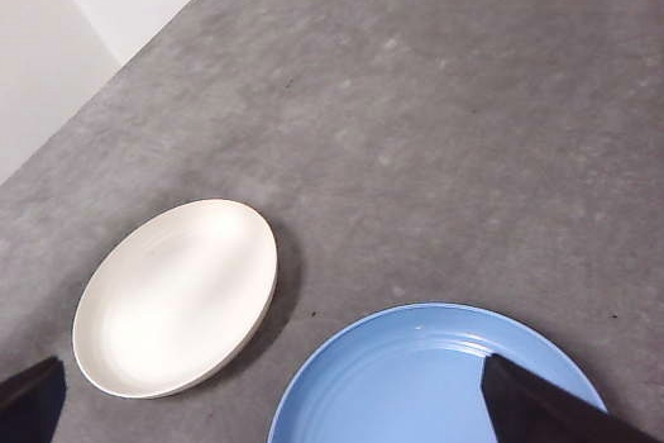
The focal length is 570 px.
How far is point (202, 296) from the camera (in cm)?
49.7
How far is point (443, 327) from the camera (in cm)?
37.7
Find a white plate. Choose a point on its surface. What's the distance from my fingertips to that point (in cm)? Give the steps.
Where the fingertips would meet: pixel (277, 373), depth ≈ 12.3 cm
White plate: pixel (180, 295), depth ≈ 51.1 cm
Ahead = object depth - fingertip depth = 51.1 - 12.3 = 38.8 cm
Right of the fingertips ≈ -8.4 cm
Down from the fingertips ≈ 2.4 cm
Distance = √(ahead² + right² + down²) = √(38.8² + (-8.4)² + 2.4²) = 39.8 cm
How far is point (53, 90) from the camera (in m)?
1.34
